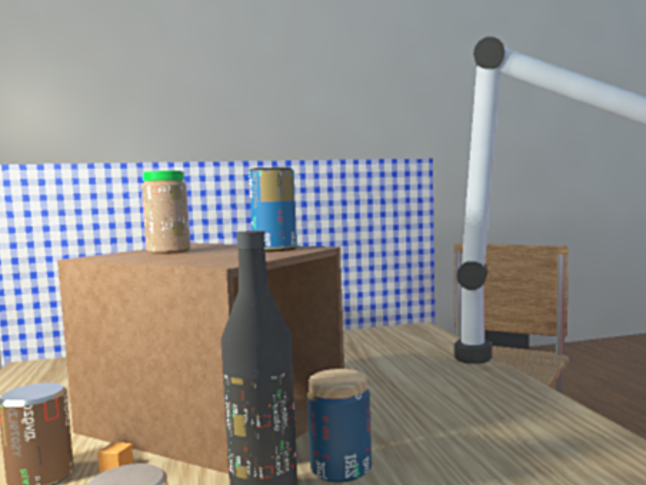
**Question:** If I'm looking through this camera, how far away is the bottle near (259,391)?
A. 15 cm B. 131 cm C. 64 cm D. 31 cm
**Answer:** C

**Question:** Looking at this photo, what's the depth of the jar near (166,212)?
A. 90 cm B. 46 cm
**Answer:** A

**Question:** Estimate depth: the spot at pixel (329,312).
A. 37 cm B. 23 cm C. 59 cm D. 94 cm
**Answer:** D

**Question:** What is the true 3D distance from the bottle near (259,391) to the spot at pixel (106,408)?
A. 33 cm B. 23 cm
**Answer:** A

